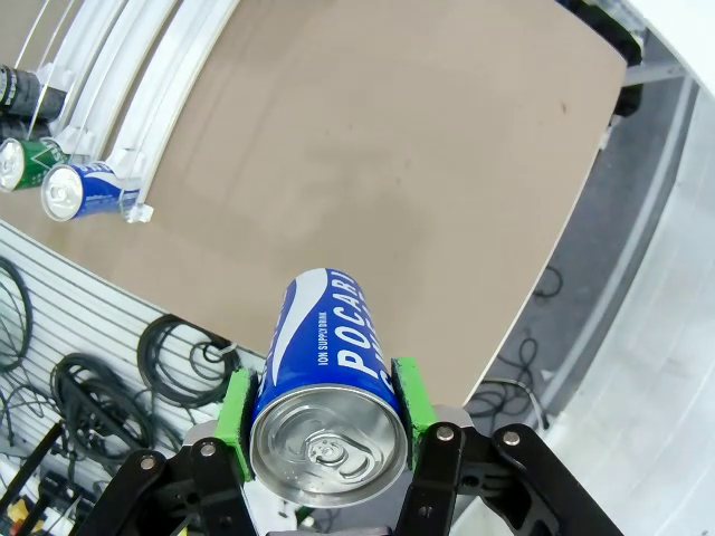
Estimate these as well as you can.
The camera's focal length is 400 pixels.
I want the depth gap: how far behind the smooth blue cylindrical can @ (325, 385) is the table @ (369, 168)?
34.2 cm
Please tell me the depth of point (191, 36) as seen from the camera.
38.7 cm
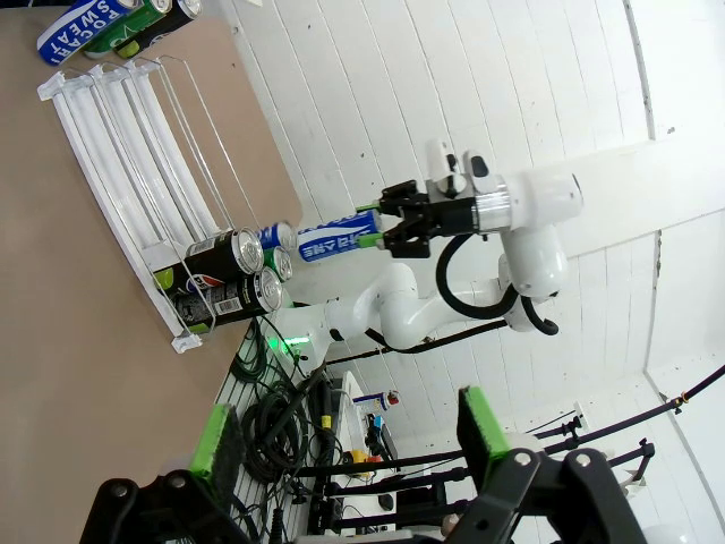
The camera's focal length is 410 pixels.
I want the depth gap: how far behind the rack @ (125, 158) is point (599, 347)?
190.2 cm
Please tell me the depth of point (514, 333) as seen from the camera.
234.2 cm
